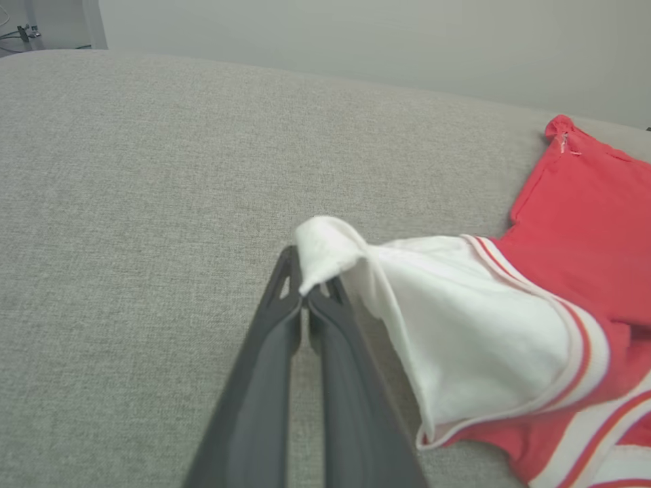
Range to the point at [454, 104] in m? Round it. -> About 0.40 m.
Which has the larger depth value, the point at [133, 226] or the point at [84, 153]? -> The point at [84, 153].
Could you estimate how far the red garment located at [597, 217] is from the camera in m? Round it. -> About 0.28 m.
Looking at this photo, is the pale wall located at [401, 41] or the point at [156, 289] farther from where the picture was taken? -> The pale wall located at [401, 41].
